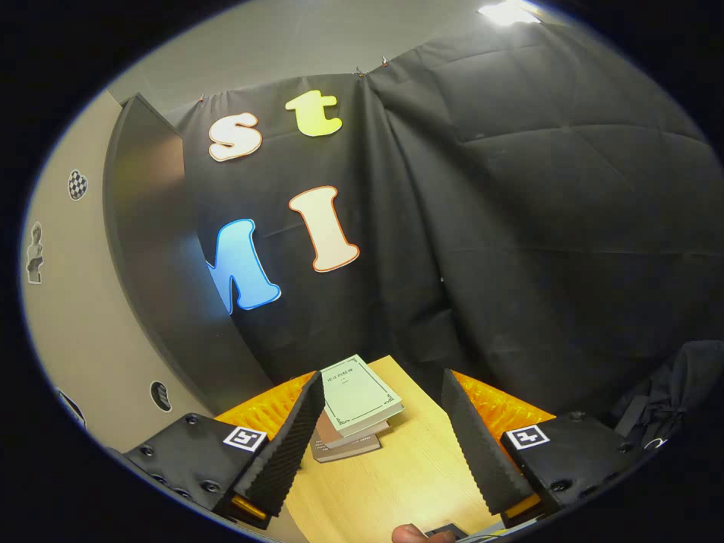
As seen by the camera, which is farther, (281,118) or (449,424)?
(281,118)

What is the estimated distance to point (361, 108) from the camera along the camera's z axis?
2.622 ft

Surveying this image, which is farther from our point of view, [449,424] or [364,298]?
[364,298]

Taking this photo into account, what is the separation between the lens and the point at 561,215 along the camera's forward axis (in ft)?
1.38

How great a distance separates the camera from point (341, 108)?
809mm

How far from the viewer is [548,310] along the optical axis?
515mm

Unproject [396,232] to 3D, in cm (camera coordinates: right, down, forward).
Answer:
(11.7, -15.5, 82.5)

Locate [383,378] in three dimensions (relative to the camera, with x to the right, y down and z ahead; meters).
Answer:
(0.062, 0.381, 0.695)

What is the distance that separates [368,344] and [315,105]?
1117mm

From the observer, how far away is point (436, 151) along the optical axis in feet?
2.12

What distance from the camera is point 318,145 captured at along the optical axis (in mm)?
787

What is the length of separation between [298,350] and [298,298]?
0.20m

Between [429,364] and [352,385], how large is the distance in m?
0.48

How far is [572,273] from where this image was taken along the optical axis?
437 millimetres

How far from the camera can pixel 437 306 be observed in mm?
832

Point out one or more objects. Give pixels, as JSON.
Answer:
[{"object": "wooden table", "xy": [396, 484]}, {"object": "cabinet door", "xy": [156, 256]}]

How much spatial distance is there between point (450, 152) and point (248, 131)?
27.48 inches

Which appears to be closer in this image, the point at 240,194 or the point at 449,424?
the point at 449,424
